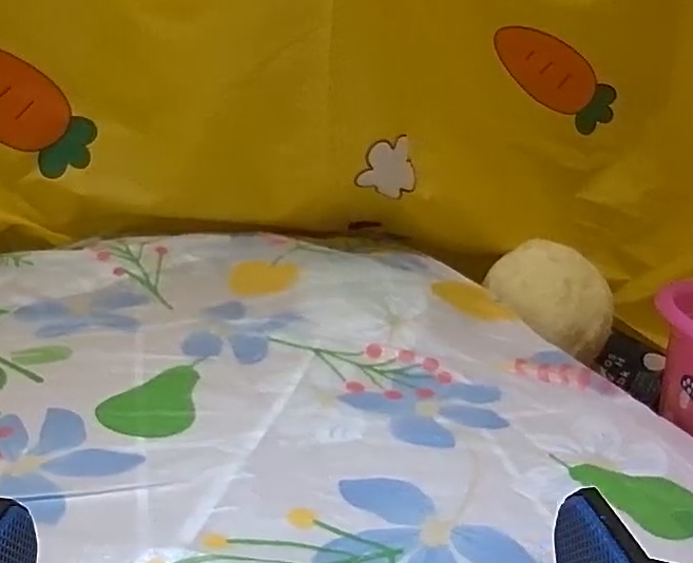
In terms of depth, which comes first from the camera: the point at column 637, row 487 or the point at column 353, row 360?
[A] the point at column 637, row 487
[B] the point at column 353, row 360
A
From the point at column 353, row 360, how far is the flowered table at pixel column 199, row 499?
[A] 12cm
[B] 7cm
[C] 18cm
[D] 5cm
C
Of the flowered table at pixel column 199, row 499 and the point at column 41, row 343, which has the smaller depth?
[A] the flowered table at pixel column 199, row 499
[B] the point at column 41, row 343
A
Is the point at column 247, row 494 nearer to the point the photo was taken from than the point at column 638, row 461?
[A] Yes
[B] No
A
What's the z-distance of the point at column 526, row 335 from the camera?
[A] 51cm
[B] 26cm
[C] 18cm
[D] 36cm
A
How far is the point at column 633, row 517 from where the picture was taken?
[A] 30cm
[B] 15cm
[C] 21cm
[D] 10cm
A
